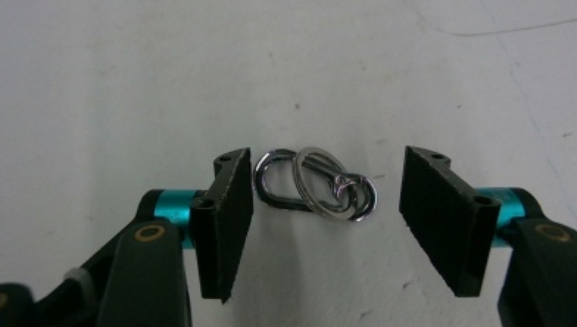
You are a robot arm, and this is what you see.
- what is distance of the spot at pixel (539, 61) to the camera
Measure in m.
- 0.148m
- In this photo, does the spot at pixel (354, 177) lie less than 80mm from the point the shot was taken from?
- no
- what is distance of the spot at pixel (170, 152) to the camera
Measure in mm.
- 130mm
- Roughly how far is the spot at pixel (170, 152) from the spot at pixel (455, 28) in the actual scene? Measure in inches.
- 5.6in
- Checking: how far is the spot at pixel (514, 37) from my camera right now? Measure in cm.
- 15.1cm
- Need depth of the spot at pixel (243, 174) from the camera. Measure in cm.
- 9.6cm
